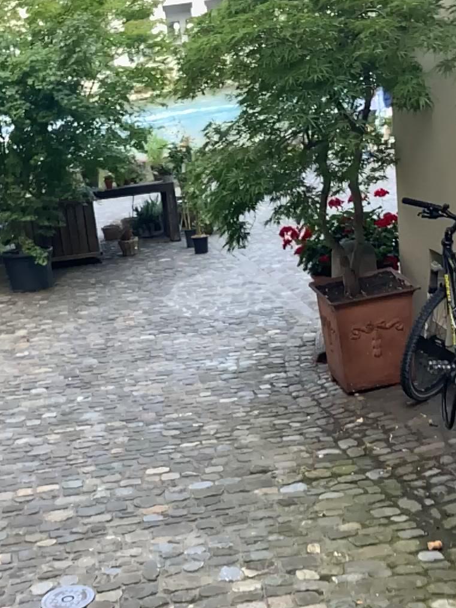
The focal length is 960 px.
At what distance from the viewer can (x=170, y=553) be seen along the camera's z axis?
364cm

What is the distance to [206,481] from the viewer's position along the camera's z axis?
4.35 metres

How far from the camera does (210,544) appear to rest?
12.1 ft

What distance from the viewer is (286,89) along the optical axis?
179 inches

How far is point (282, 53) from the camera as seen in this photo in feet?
14.8

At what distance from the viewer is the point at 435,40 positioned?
14.2ft

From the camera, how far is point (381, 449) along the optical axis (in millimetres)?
4499

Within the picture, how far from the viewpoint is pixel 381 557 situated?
3438 mm
